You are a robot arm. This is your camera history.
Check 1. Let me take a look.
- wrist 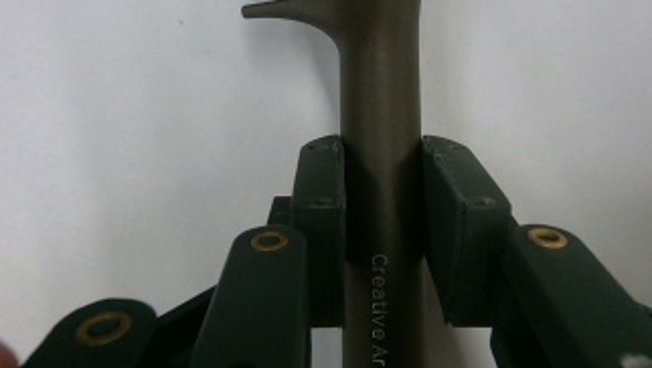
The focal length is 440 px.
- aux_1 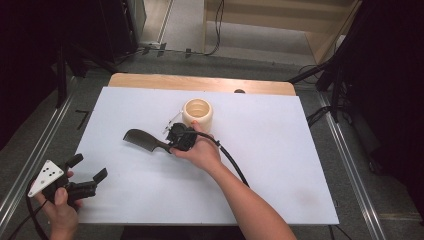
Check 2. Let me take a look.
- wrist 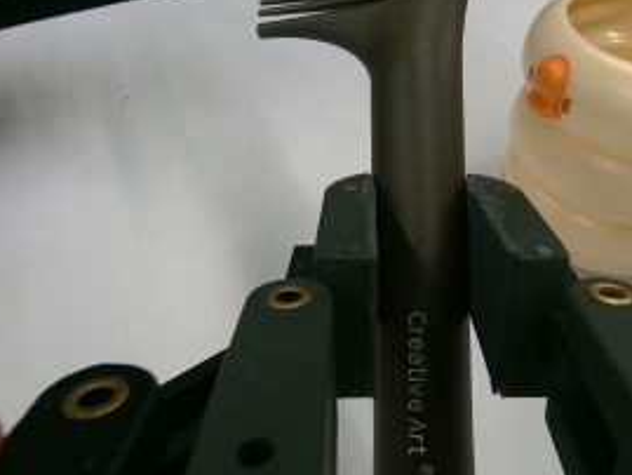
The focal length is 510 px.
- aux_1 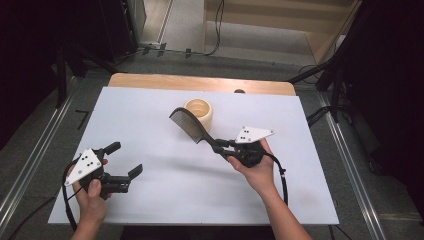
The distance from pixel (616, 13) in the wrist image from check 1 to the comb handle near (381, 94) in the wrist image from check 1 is 8.7 centimetres.
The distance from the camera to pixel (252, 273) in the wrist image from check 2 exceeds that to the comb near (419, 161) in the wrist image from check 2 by 15.5 centimetres.
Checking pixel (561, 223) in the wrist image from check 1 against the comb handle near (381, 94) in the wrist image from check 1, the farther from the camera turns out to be pixel (561, 223) in the wrist image from check 1.
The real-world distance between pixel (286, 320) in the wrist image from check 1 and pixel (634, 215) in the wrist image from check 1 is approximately 10.7 centimetres.
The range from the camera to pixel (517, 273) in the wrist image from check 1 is 6.7 centimetres.
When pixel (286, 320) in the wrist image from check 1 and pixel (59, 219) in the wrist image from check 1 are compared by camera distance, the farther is pixel (59, 219) in the wrist image from check 1.
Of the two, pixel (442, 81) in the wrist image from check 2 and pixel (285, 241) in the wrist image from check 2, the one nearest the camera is pixel (442, 81) in the wrist image from check 2.
